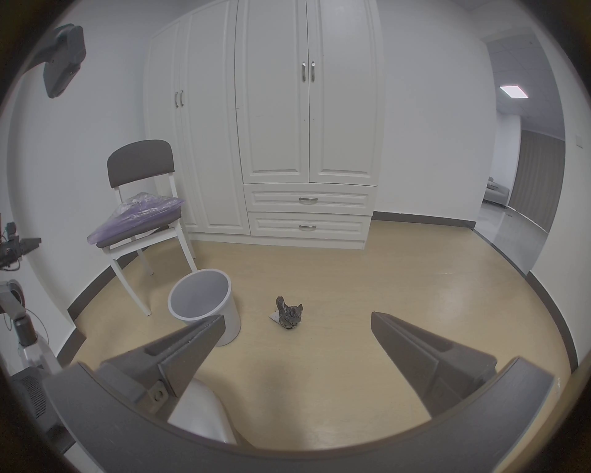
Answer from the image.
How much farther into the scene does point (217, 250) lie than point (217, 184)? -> 15.3 centimeters
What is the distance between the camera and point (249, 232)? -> 110.1 centimeters
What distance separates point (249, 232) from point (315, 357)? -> 86.6 centimeters
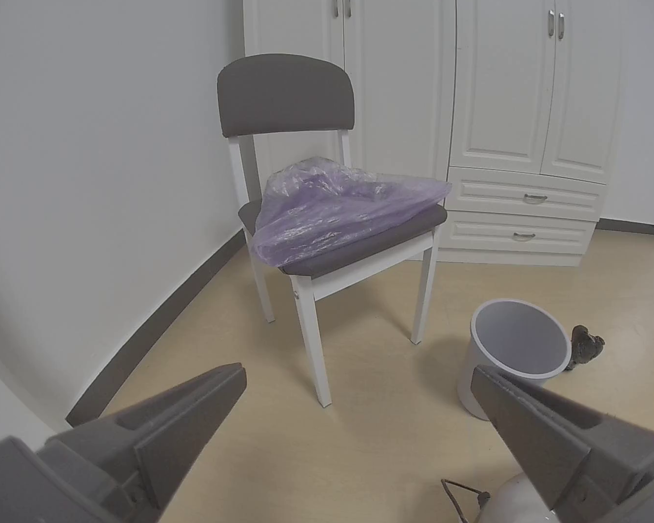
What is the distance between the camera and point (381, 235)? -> 41.7 centimeters
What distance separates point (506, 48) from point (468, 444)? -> 122.3 centimeters
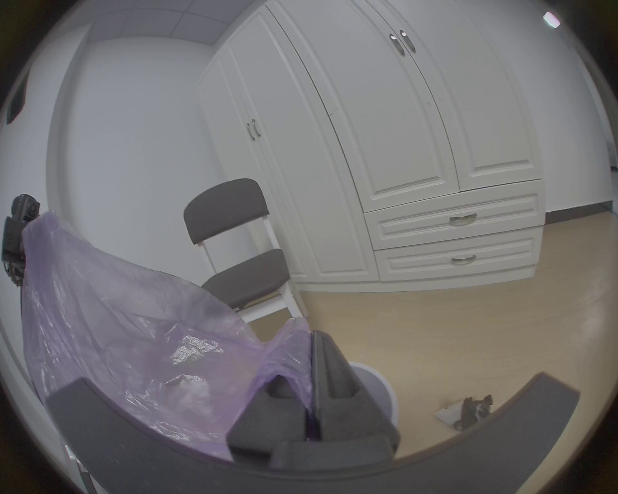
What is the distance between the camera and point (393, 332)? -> 59.4 centimeters
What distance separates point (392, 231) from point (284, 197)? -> 56.7 centimeters
